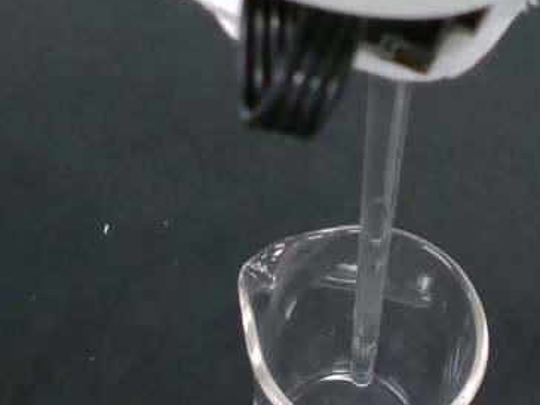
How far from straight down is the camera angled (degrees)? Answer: 34
